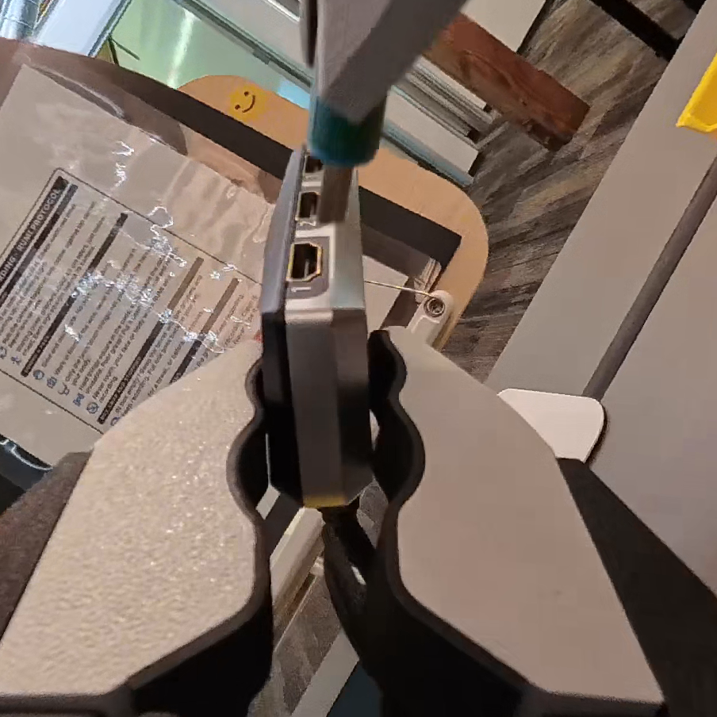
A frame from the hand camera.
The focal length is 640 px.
1. Pick the nearer of the point at (90, 203) and the point at (495, 316). Reply in plain English.
Looking at the point at (90, 203) and the point at (495, 316), the camera sits closer to the point at (90, 203).
2. Looking at this photo, is the point at (624, 660) or the point at (1, 294) farther from where the picture was taken? Reply in plain English.
When the point at (624, 660) and the point at (1, 294) are compared by camera distance, the farther is the point at (1, 294).
3. In terms of distance to the camera, which is greater: the point at (308, 538) or the point at (626, 197)? Reply in plain English.
Of the two, the point at (308, 538) and the point at (626, 197), the farther is the point at (626, 197).
4. Estimate how far from the lens the point at (538, 126) is. Reply in plain English.
The point at (538, 126) lies at roughly 119.4 inches from the camera.
5. how far the point at (495, 316) from the point at (90, 203)
Reply in plain English.
In the real scene, the point at (495, 316) and the point at (90, 203) are separated by 94.6 inches, point to point.
6. Find the real distance, not the image one, between the point at (626, 197) and the point at (1, 294). Reply in plain English.
The distance of the point at (626, 197) from the point at (1, 294) is about 19.4 inches.
